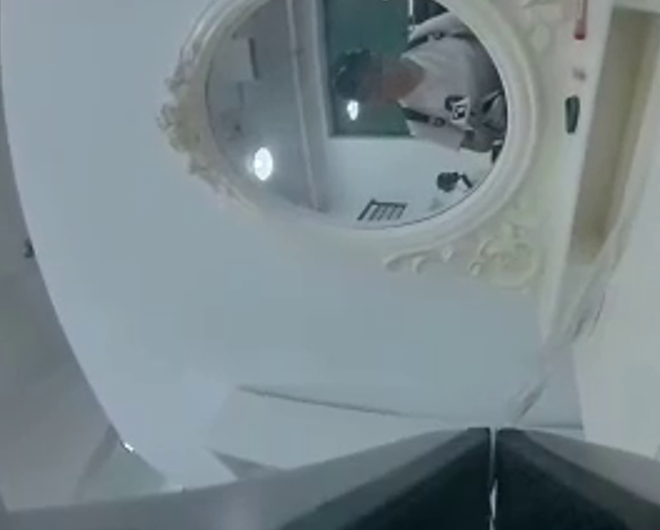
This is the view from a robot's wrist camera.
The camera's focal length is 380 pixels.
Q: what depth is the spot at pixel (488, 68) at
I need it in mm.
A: 514 mm
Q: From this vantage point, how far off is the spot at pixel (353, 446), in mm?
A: 1224 mm
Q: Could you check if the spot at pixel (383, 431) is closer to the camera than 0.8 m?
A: No
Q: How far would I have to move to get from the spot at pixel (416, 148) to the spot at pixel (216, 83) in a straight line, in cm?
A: 41.2 cm
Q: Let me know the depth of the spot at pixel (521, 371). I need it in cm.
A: 94.2 cm
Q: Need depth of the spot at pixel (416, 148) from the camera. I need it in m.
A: 0.658 m
